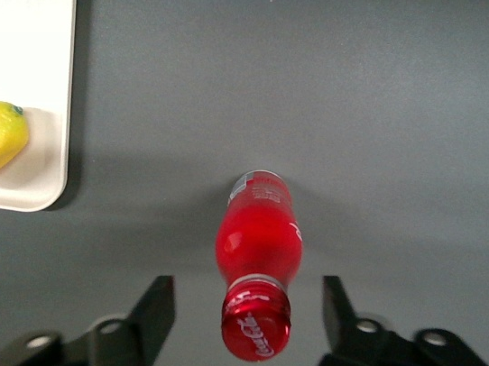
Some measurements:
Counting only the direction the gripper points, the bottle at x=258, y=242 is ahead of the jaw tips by 2.2 cm.
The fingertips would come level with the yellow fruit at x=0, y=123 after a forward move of 11.0 cm.
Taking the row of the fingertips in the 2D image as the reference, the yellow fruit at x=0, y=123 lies above it.
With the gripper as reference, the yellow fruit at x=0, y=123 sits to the left.
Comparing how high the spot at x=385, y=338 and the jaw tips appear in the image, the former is lower.
